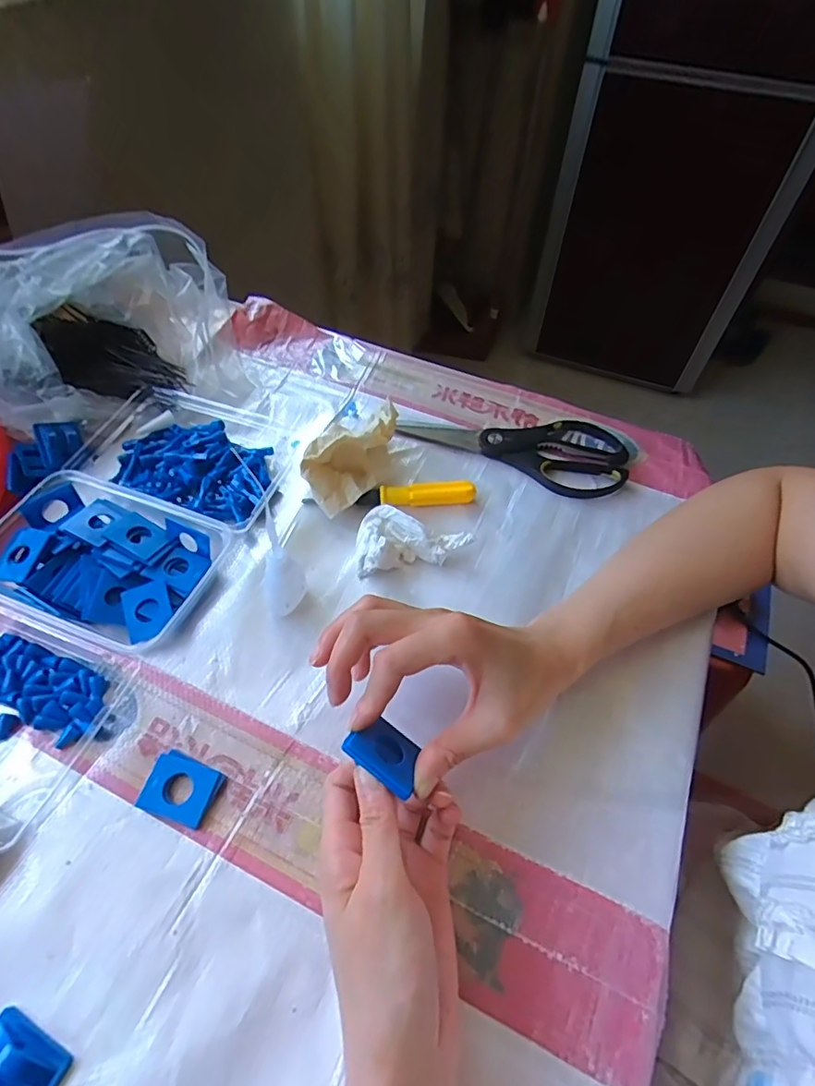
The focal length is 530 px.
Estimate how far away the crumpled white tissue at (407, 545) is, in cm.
42.0
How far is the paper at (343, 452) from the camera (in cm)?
44.7
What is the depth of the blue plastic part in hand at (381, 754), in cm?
29.0
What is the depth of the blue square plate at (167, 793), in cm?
32.3
